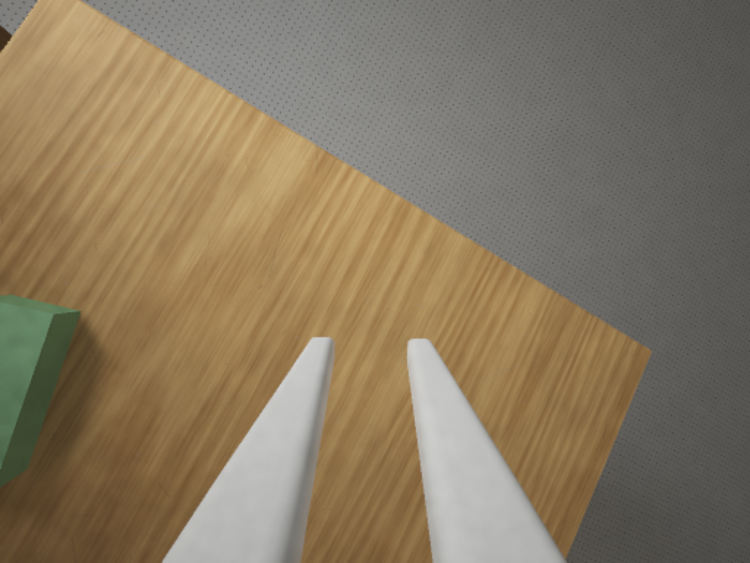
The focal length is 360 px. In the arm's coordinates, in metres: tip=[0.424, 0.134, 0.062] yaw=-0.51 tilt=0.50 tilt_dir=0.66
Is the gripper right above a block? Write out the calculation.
Block: pixel (28, 374)
Where the gripper would land: (327, 312)
Offset right in the picture ≈ -0.168 m
Offset up in the picture ≈ -0.033 m
Picture right, in the arm's axes = (cos(yaw), sin(yaw)) = (cos(-0.51), sin(-0.51)) = (0.873, -0.488)
Picture up, in the arm's axes = (-sin(yaw), cos(yaw)) = (0.488, 0.873)
Move = offset right × picture right + offset up × picture up = -0.168 × (0.873, -0.488) + (-0.033) × (0.488, 0.873) = (-0.163, 0.053) m
Goal = tip + move = (0.424, 0.134) + (-0.163, 0.053) = (0.261, 0.187) m
Length of the move = √((-0.163)² + 0.053²) = 0.171 m
Lined up (within 0.02 m)? 0.171 ≥ 0.02, so no
